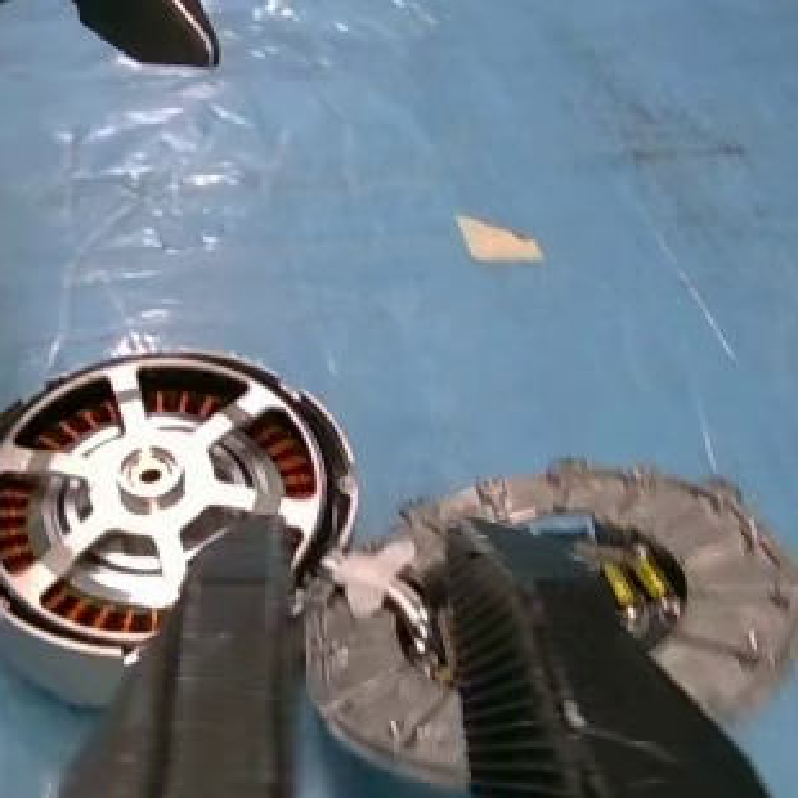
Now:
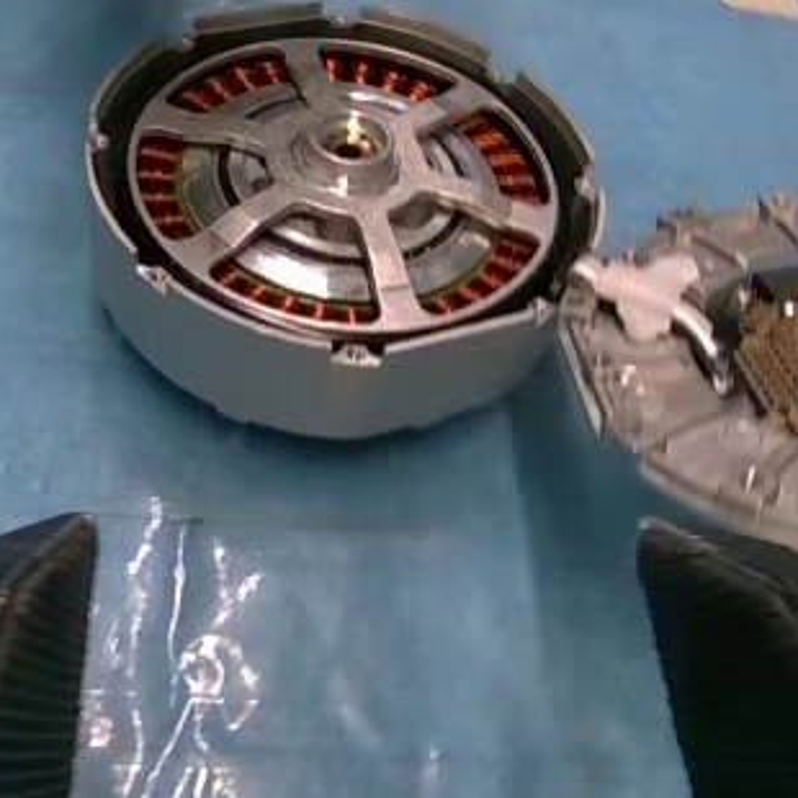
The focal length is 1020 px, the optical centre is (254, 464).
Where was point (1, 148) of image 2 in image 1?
out of view
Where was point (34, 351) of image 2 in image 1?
out of view
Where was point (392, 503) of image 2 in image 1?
hidden
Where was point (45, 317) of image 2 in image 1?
out of view
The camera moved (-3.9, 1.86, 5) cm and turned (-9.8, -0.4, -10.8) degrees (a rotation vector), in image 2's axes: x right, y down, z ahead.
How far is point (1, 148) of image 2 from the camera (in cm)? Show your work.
In image 1: out of view, so can't triangulate
Estimated depth ≈ 22.8 cm
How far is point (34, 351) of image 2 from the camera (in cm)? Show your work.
In image 1: out of view, so can't triangulate
Estimated depth ≈ 19.5 cm
